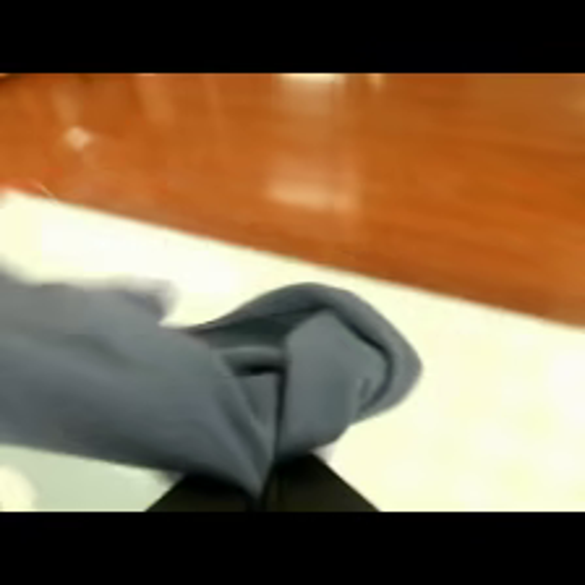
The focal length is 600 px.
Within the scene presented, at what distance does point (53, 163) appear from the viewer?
1.040 metres

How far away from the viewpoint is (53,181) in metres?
1.039

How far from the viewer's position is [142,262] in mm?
915

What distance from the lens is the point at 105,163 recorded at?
1.027 m

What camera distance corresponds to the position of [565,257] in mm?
747

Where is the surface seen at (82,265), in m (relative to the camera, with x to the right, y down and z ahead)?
(-0.265, -0.093, 0.923)

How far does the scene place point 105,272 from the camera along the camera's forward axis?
908 millimetres

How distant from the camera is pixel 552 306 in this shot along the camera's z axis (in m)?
0.769

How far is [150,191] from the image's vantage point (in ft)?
3.343

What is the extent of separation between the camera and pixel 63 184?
1038mm
